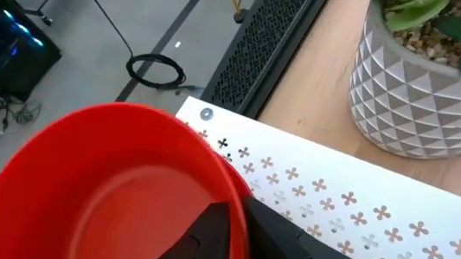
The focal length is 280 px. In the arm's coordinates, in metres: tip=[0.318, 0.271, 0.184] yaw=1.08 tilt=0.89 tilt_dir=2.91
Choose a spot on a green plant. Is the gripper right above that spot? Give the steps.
Green plant: at (415, 10)
Spot straight below the gripper: (252, 234)
Offset right in the image ≈ 0.114 m
Offset up in the image ≈ 0.128 m
Image right, in the arm's axes = (cos(yaw), sin(yaw)) = (cos(1.08), sin(1.08)) = (0.471, 0.882)
Image up, in the arm's axes = (-sin(yaw), cos(yaw)) = (-0.882, 0.471)
Move = offset right * image right + offset up * image up = 0.114 * (0.471, 0.882) + 0.128 * (-0.882, 0.471) = (-0.059, 0.161) m
Target = tip + move = (0.318, 0.271) + (-0.059, 0.161) = (0.259, 0.432) m
Length of the move = sqrt((-0.059)^2 + 0.161^2) = 0.171 m
Lined up (within 0.02 m)? 0.171 >= 0.02, so no
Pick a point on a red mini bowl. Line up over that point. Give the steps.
Red mini bowl: at (108, 184)
Spot straight below the gripper: (252, 234)
Offset right in the image ≈ -0.069 m
Offset up in the image ≈ 0.022 m
Image right, in the arm's axes = (cos(yaw), sin(yaw)) = (cos(1.08), sin(1.08)) = (0.471, 0.882)
Image up, in the arm's axes = (-sin(yaw), cos(yaw)) = (-0.882, 0.471)
Move = offset right * image right + offset up * image up = -0.069 * (0.471, 0.882) + 0.022 * (-0.882, 0.471) = (-0.052, -0.050) m
Target = tip + move = (0.318, 0.271) + (-0.052, -0.050) = (0.266, 0.221) m
Length of the move = sqrt((-0.052)^2 + (-0.050)^2) = 0.072 m
Already lined up (within 0.02 m)? 0.072 >= 0.02, so no
